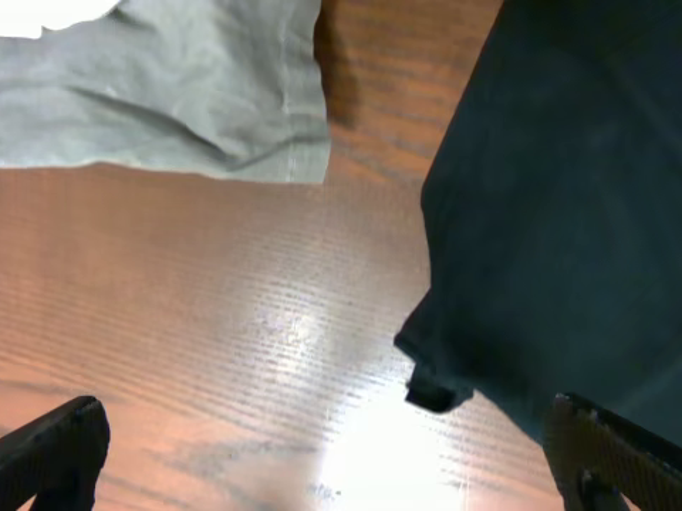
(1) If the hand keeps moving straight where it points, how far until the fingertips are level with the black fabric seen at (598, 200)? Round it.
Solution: 17 cm
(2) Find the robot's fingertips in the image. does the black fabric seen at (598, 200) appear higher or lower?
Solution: Higher
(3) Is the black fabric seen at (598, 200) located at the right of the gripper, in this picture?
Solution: Yes
